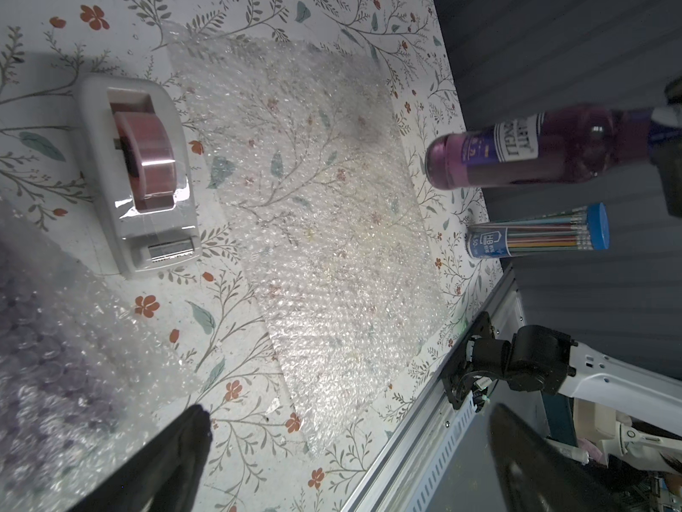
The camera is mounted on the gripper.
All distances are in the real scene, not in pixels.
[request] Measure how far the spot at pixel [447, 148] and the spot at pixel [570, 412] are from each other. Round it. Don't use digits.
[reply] Eighty-two centimetres
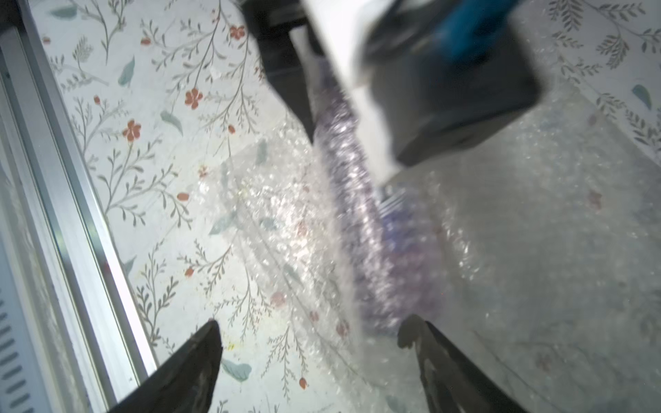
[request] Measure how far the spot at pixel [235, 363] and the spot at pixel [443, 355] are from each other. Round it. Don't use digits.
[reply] Eighteen centimetres
